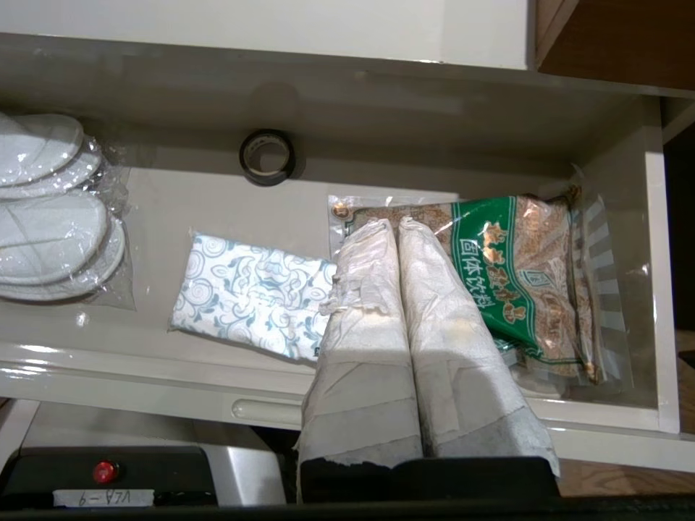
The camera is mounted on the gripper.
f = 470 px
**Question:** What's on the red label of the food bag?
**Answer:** The bag's label is green, not red, and it has Chinese characters on it.

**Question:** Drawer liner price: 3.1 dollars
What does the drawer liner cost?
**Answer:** 3.1 dollars

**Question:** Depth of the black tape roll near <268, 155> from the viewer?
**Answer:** About 0.541 m from the camera.

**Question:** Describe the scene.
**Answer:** An open, light-coloured drawer holds white slippers in clear plastic, a roll of black tape, a blue-and-white patterned pack and a bag with a green label. Two gripper fingers wrapped in white material reach into the drawer.

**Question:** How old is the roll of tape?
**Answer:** The photo can't show how old the tape is.

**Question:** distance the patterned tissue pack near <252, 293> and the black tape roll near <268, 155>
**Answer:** Looks like 0.169 m.

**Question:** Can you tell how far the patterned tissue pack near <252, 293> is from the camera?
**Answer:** 0.473 m.

